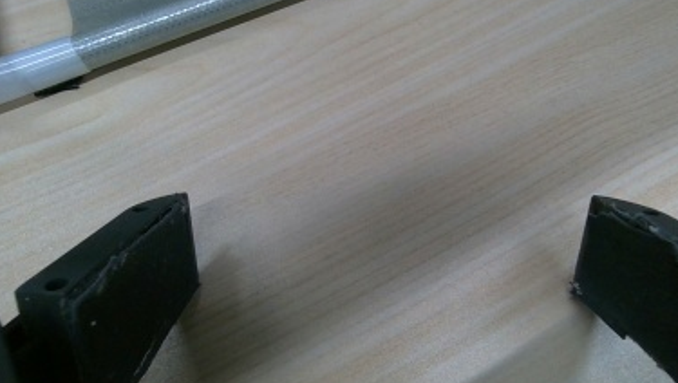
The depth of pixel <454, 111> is 13.1 cm.
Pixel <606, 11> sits 14.9 cm from the camera.
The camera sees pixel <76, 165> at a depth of 12.4 cm.
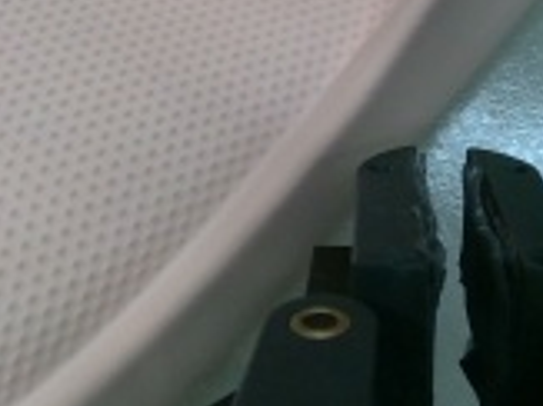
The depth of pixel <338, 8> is 17.4 cm.
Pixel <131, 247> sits 15.7 cm from the camera.
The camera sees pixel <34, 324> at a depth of 15.2 cm.
